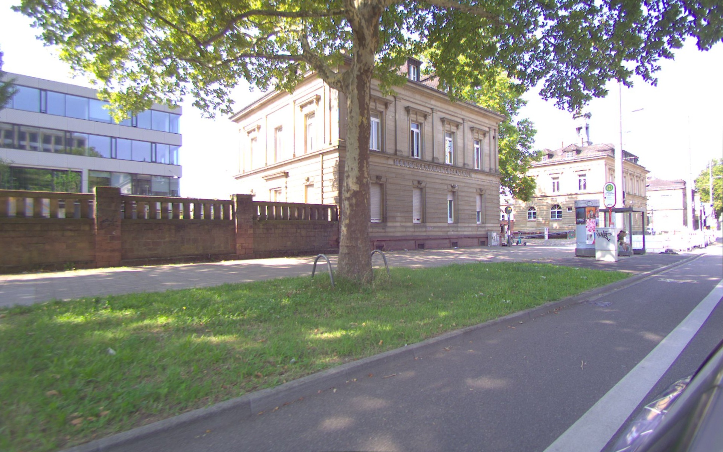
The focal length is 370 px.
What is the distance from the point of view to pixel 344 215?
828 centimetres

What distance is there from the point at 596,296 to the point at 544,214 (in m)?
49.6

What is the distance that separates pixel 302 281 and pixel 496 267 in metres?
6.87

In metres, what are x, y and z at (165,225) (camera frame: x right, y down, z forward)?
(-6.95, 0.14, 13.56)

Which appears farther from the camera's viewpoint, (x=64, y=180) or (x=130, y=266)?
(x=64, y=180)

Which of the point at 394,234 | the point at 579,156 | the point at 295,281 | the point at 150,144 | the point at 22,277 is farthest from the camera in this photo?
the point at 579,156

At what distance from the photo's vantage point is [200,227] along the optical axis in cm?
1432

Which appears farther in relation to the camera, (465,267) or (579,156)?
(579,156)

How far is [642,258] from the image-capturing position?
55.8 feet

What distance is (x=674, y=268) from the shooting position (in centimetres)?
1393

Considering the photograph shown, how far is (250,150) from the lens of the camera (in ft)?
88.5

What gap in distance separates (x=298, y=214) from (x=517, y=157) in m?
29.0

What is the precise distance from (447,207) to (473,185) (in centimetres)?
347

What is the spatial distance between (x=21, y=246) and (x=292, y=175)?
516 inches

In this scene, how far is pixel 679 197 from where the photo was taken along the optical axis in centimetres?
7868

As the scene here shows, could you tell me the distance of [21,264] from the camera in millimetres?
10985

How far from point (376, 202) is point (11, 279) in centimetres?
1518

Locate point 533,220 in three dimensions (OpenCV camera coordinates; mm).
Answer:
(25564, -131, 54193)

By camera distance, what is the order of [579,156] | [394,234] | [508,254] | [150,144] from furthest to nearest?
[579,156], [150,144], [394,234], [508,254]

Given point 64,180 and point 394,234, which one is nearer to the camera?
point 394,234

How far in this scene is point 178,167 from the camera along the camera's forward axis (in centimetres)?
4585

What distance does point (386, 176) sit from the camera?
20797mm

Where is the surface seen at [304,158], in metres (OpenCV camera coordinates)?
(-2.92, -3.45, 21.06)
